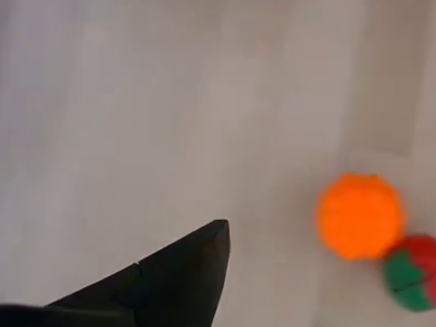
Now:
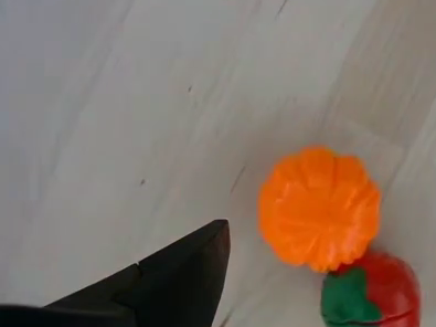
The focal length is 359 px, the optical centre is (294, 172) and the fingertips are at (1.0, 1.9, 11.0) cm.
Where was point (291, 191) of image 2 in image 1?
[337, 208]
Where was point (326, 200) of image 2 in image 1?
[362, 209]
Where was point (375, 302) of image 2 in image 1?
[422, 266]
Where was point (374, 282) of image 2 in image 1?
[417, 253]
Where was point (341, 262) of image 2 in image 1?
[388, 246]
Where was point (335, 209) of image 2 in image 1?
[370, 213]
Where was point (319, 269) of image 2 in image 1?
[374, 255]
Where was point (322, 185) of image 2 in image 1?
[357, 199]
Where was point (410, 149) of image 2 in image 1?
[409, 157]
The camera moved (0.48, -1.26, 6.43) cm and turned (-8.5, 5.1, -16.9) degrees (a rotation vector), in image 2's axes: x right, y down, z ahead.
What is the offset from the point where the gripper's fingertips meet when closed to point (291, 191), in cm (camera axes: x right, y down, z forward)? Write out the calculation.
Same point in image 1: (337, 208)
Lens distortion: small
Corrected for the turn = (337, 208) rotated by (8.5, -5.1, 16.9) degrees = (301, 161)
Disparity in y = 161 - 191 = -30 px
Pixels from centre = 161 - 172 = -11 px
Depth = (focal length × move down - pixels from centre × move ahead) / disparity = (359 × (-1.26) - (-11) × 6.43) / (-30) = (-452.34 - (-70.73)) / (-30) = -381.61 / (-30) = 12.7 cm
Right of the camera = (x - centre x) × depth / focal length = (291 - 294) × 12.7 / 359 = -0.1 cm
Down from the camera = (y - centre y) × depth / focal length = (191 - 172) × 12.7 / 359 = 0.7 cm
Offset = (right, down, depth) - fingertips = (-0.1, 0.7, 12.7) - (1.0, 1.9, 11.0) = (-1.1, -1.2, 1.7) cm
Between the fingers? no
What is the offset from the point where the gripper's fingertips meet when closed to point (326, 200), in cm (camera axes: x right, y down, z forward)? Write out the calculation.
Same point in image 1: (362, 209)
Lens distortion: small
Corrected for the turn = (362, 209) rotated by (8.5, -5.1, 16.9) degrees = (324, 169)
Disparity in y = 169 - 200 = -31 px
Pixels from centre = 169 - 172 = -3 px
Depth = (focal length × move down - pixels from centre × move ahead) / disparity = (359 × (-1.26) - (-3) × 6.43) / (-31) = (-452.34 - (-19.29)) / (-31) = -433.05 / (-31) = 14.0 cm
Right of the camera = (x - centre x) × depth / focal length = (326 - 294) × 14.0 / 359 = 1.2 cm
Down from the camera = (y - centre y) × depth / focal length = (200 - 172) × 14.0 / 359 = 1.1 cm
Offset = (right, down, depth) - fingertips = (1.2, 1.1, 14.0) - (1.0, 1.9, 11.0) = (0.2, -0.8, 3.0) cm
Between the fingers? no
